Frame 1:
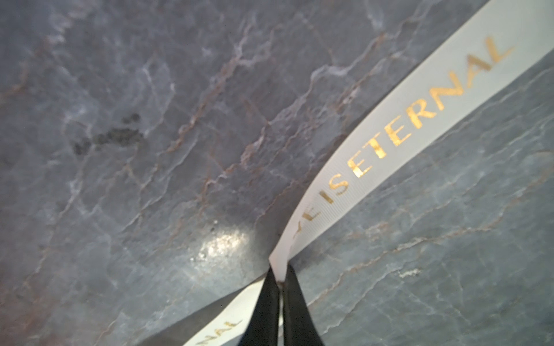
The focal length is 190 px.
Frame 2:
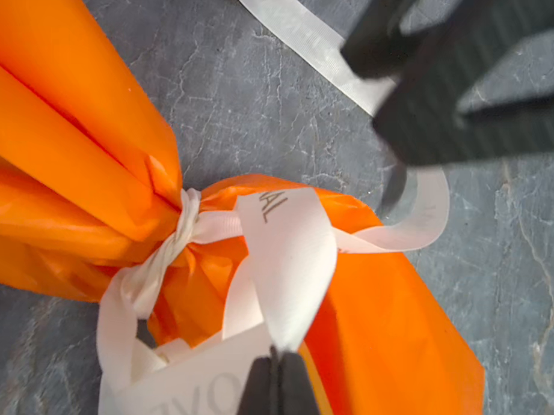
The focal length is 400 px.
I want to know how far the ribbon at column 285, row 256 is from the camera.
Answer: About 0.109 m.
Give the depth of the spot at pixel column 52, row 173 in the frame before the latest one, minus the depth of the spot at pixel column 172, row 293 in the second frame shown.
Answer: -0.085 m.
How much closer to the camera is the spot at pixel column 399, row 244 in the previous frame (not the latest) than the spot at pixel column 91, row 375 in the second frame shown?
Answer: 0.100 m.
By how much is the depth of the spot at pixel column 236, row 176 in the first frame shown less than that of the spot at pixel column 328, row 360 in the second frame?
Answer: 0.083 m.
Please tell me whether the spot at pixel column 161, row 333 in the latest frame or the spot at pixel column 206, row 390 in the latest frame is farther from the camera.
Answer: The spot at pixel column 161, row 333 in the latest frame.
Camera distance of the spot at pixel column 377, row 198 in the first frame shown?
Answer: About 0.082 m.
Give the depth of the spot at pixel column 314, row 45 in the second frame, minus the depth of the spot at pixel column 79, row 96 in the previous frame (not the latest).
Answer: 0.184 m.
